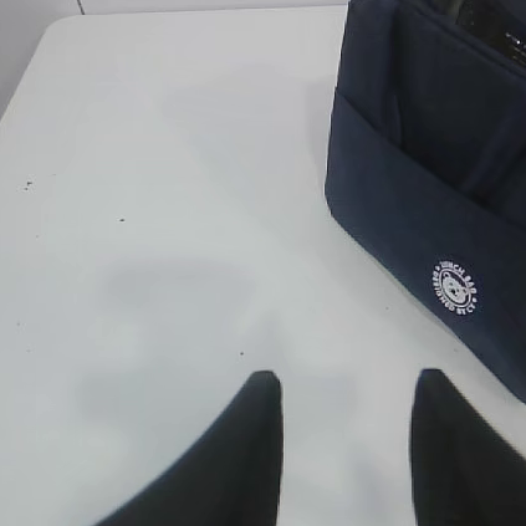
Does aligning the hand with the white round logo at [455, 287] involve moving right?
yes
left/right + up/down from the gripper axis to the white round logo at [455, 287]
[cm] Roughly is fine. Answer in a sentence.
Aligning the claw with the white round logo at [455, 287] in the gripper frame takes 7 cm right and 8 cm down.
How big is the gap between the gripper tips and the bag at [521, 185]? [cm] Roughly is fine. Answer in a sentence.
Right now, the bag at [521, 185] is 22 cm from the gripper tips.
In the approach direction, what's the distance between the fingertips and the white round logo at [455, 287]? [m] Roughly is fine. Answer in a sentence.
To be level with the white round logo at [455, 287], the gripper must still advance 0.23 m.
